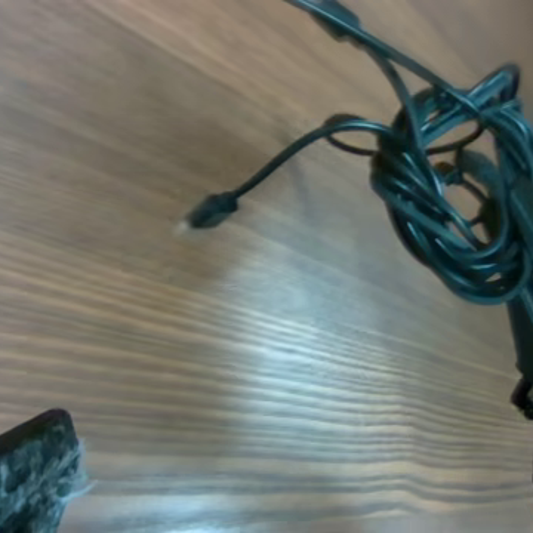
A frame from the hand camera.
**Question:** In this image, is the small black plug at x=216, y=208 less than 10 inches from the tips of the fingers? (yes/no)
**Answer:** yes

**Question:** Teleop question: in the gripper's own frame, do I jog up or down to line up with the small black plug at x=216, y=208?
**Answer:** down

